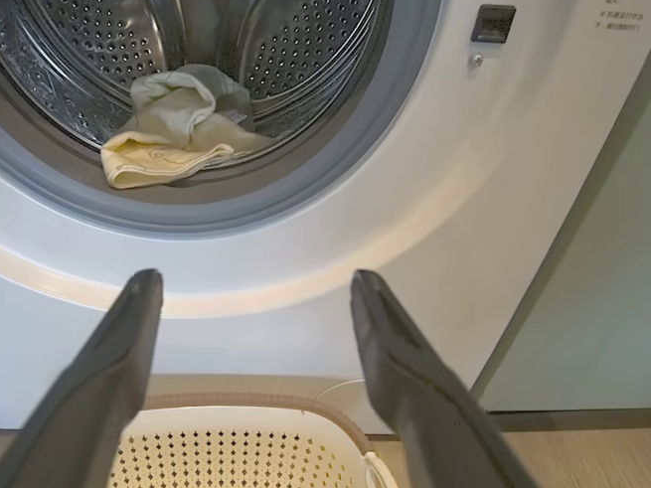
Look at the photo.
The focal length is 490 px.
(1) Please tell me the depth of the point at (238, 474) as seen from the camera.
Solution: 521 millimetres.
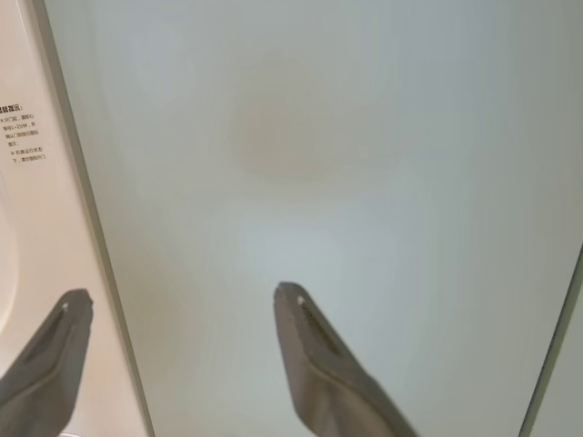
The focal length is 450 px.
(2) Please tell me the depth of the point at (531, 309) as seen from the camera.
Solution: 465 millimetres.
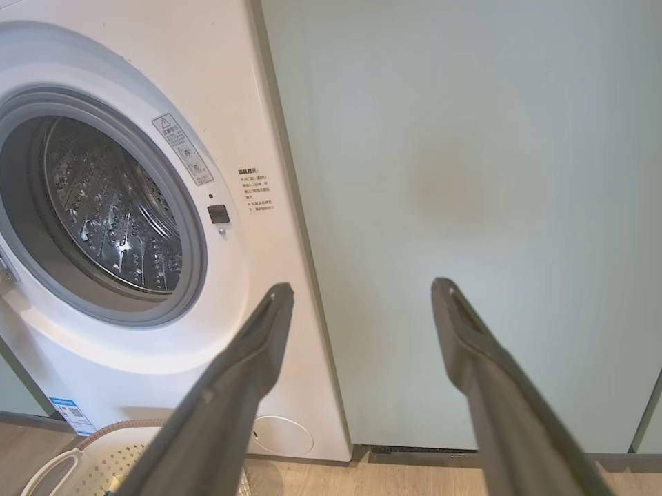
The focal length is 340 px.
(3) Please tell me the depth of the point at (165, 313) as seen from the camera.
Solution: 522 millimetres.
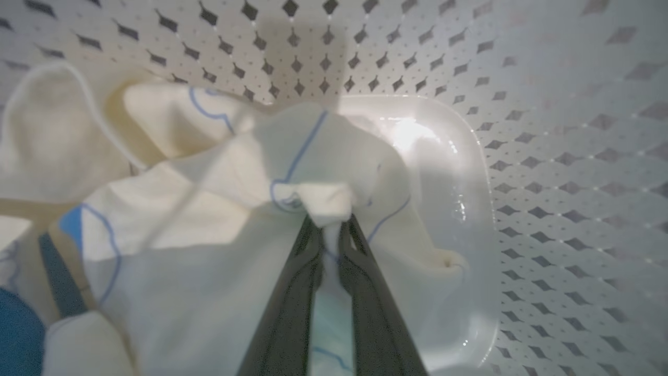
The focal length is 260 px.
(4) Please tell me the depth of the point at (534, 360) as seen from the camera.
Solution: 199 millimetres.
